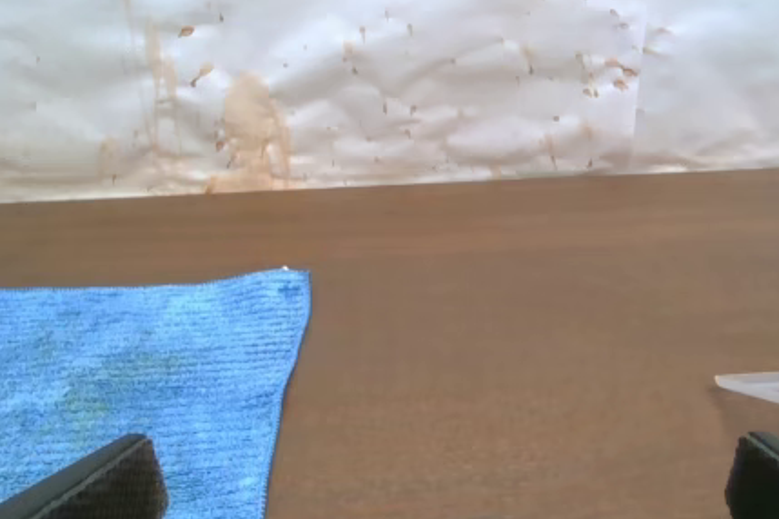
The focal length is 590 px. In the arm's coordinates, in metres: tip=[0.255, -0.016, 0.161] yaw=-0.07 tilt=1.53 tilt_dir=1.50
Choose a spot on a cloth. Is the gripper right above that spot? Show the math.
Cloth: pixel (17, 374)
Going straight down, the gripper lands: below the picture
Gap right in the picture ≈ -0.274 m
Gap up in the picture ≈ 0.197 m
Picture right, in the arm's axes = (cos(yaw), sin(yaw)) = (cos(-0.07), sin(-0.07)) = (0.998, -0.070)
Picture up, in the arm's axes = (-sin(yaw), cos(yaw)) = (0.070, 0.998)
Move = gap right × picture right + gap up × picture up = -0.274 × (0.998, -0.070) + 0.197 × (0.070, 0.998) = (-0.260, 0.216) m
Goal = tip + move = (0.255, -0.016) + (-0.260, 0.216) = (-0.005, 0.200) m
Distance to move = √((-0.260)² + 0.216²) = 0.338 m
Lined up (within 0.02 m)? 0.338 ≥ 0.02, so no
